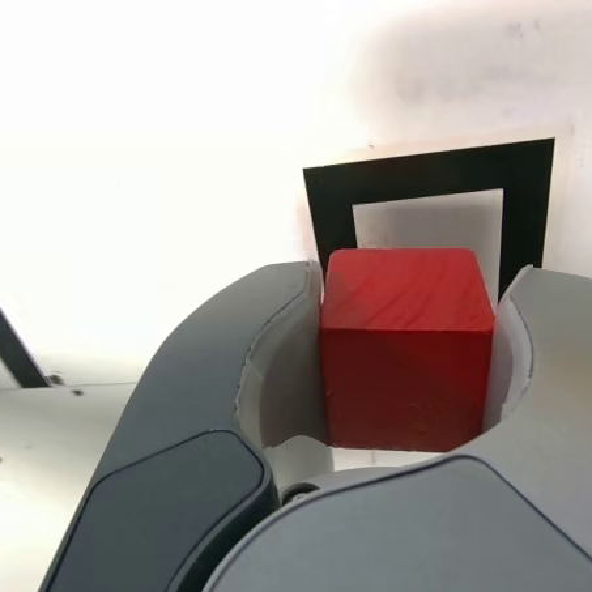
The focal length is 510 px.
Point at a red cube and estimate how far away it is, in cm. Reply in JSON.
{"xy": [435, 384], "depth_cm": 11.3}
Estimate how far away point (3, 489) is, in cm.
36.2
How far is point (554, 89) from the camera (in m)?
0.181
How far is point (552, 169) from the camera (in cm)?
19.7
